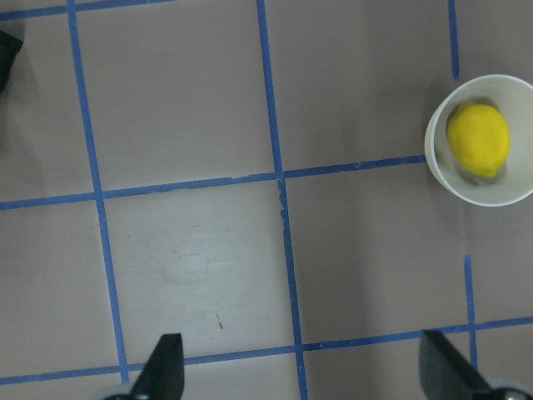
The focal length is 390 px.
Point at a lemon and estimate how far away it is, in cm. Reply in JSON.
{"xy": [478, 131], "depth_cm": 45.4}
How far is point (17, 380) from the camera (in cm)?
52.7
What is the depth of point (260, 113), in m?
0.50
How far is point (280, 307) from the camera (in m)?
0.53
